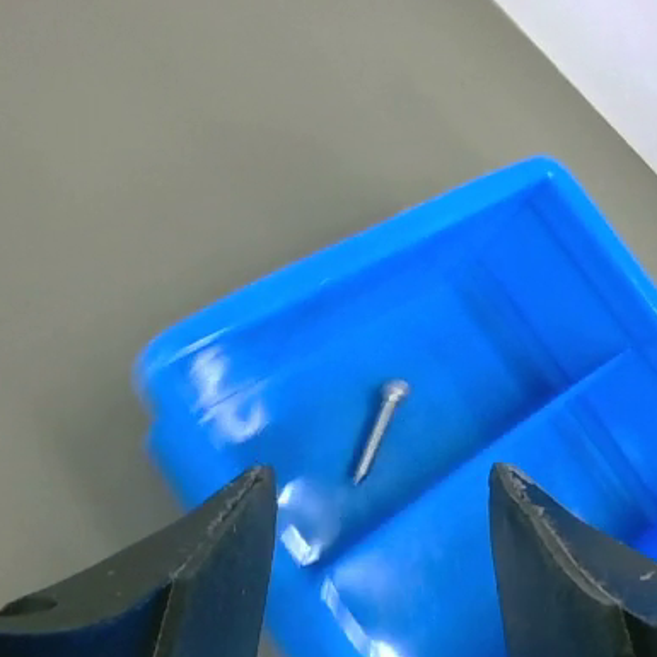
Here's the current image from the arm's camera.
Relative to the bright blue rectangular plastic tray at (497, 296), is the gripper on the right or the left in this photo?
left
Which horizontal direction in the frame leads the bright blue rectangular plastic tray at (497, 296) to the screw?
left
